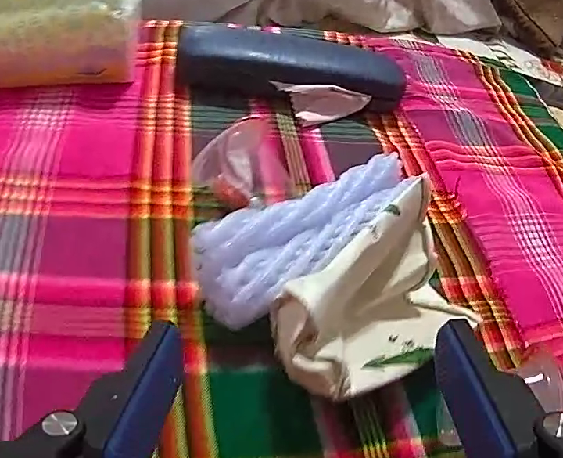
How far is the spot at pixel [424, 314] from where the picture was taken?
195 millimeters

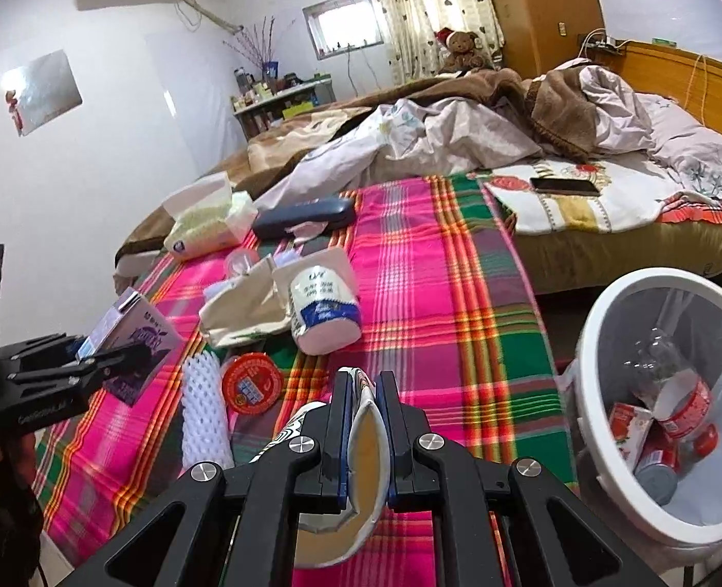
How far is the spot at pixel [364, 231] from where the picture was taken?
365 millimeters

